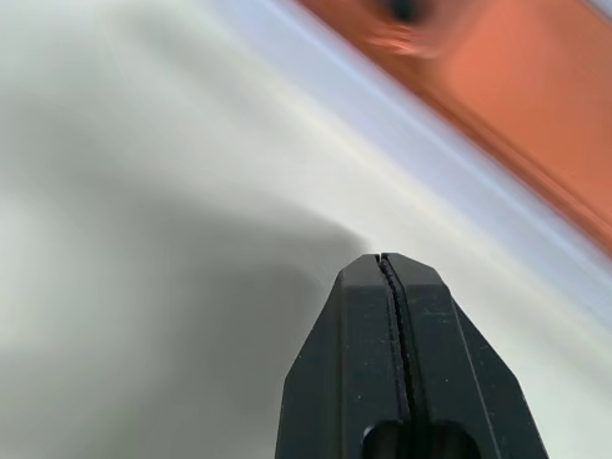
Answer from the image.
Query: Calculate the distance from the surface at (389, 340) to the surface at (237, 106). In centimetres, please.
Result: The 3D distance between the surface at (389, 340) and the surface at (237, 106) comes to 7.7 cm.
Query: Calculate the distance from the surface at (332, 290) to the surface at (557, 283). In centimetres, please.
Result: The 3D distance between the surface at (332, 290) and the surface at (557, 283) comes to 7.8 cm.
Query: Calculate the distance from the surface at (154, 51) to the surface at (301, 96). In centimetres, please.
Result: The 3D distance between the surface at (154, 51) and the surface at (301, 96) comes to 3.7 cm.
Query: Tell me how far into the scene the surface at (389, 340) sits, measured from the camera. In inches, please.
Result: The surface at (389, 340) lies at roughly 2.6 in from the camera.
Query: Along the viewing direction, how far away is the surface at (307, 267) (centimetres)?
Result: Relative to the camera, the surface at (307, 267) sits at a depth of 11.2 cm.
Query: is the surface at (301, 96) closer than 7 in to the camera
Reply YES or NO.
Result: YES
